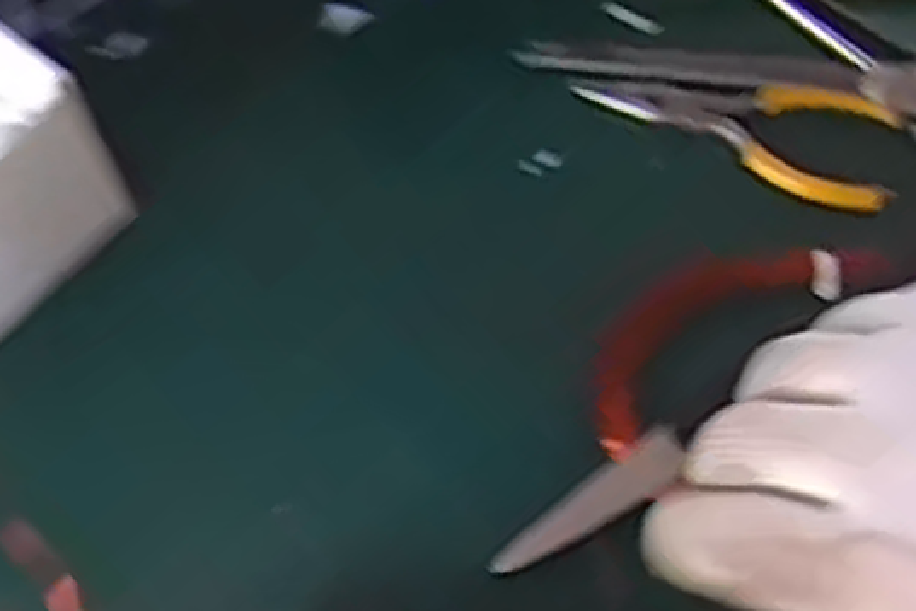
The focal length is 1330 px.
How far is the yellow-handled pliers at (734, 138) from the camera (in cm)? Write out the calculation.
Edge pixels: (571, 84), (892, 200)
Actual size across the view ≈ 13.0 cm
Size in pixels = √((892 - 571)² + (200 - 84)²) = 341 px
Distance = focal length × actual size / size in pixels = 1330 × 13.0 / 341 = 50.7 cm
